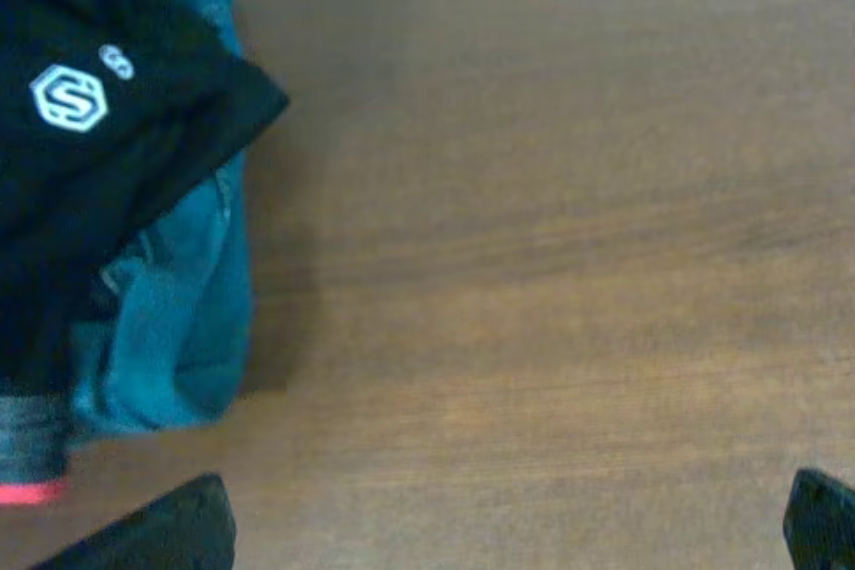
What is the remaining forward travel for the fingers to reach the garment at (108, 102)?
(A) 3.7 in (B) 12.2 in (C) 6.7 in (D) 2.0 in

C

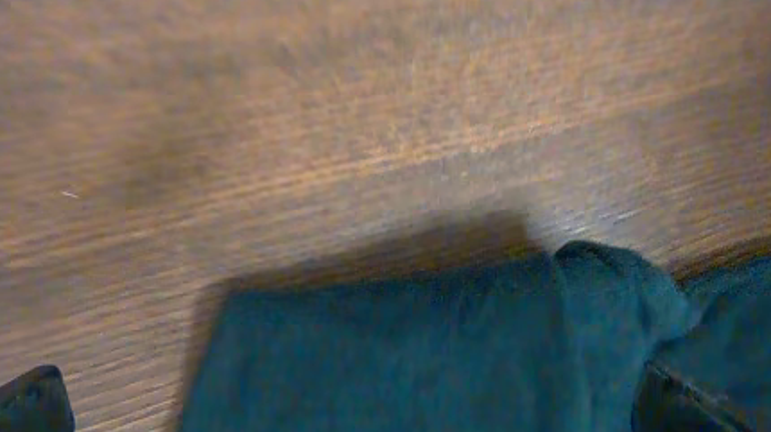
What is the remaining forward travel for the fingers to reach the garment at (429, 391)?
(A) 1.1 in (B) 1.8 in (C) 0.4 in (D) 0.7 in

B

